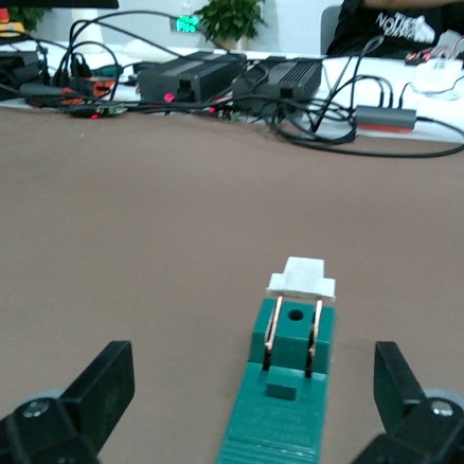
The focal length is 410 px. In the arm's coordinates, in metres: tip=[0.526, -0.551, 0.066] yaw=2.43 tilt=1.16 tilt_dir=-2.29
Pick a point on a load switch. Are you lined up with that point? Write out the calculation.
Load switch: pixel (287, 380)
Where the gripper would land if it went straight down: (263, 429)
Offset right in the image ~ 0.011 m
Offset up in the image ~ 0.021 m
Image right, in the arm's axes = (cos(yaw), sin(yaw)) = (cos(2.43), sin(2.43)) = (-0.757, 0.653)
Image up, in the arm's axes = (-sin(yaw), cos(yaw)) = (-0.653, -0.757)
Move = offset right * image right + offset up * image up = 0.011 * (-0.757, 0.653) + 0.021 * (-0.653, -0.757) = (-0.022, -0.009) m
New position = tip + move = (0.526, -0.551) + (-0.022, -0.009) = (0.504, -0.560) m
Distance to move = sqrt((-0.022)**2 + (-0.009)**2) = 0.024 m
Lined up (within 0.02 m)? 0.024 >= 0.02, so no
